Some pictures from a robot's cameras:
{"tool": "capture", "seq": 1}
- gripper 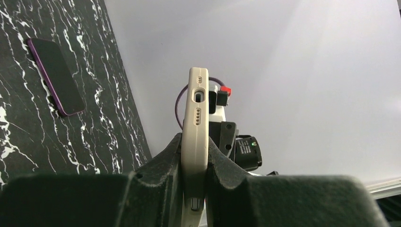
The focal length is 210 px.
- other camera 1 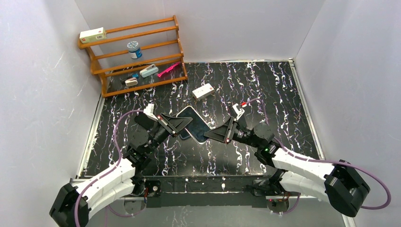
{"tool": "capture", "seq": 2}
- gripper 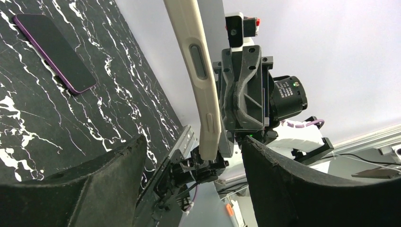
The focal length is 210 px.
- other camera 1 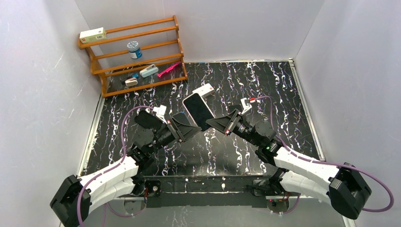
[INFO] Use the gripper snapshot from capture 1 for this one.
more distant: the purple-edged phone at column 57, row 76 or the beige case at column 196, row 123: the purple-edged phone
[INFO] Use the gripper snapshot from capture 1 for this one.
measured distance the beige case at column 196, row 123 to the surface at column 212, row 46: 70 centimeters
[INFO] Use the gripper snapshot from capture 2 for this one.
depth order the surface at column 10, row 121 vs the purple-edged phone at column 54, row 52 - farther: the purple-edged phone at column 54, row 52
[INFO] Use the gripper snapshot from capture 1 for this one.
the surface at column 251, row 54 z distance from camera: 74 centimeters
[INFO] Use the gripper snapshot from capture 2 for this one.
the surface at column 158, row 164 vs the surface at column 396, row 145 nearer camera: the surface at column 158, row 164
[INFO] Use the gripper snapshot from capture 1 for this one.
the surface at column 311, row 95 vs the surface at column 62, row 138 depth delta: 37 centimeters
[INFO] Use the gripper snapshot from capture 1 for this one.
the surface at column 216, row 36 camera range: 75 centimeters
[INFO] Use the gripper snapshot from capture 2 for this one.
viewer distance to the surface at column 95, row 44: 48 centimeters
